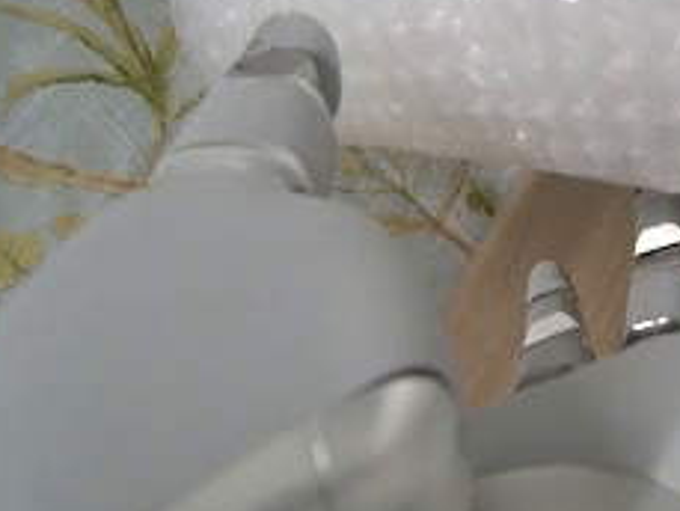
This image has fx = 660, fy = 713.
Prompt: dist pixel [494, 343] to pixel [173, 120], in millimetres?
Response: 217 millimeters

Prompt: Find the difference in distance from the camera, pixel [173, 120] versus pixel [494, 343]. (Unit: millimetres)
Response: 84 millimeters

Prompt: Tell me if pixel [482, 316] is nearer to the camera than 200 millimeters.
Response: no

Prompt: Need depth of pixel [43, 245] from the camera. (Unit: millimetres)
Response: 390 millimeters

Prompt: what is distance of pixel [37, 236] to the camera
(Unit: millimetres)
Response: 390 millimeters

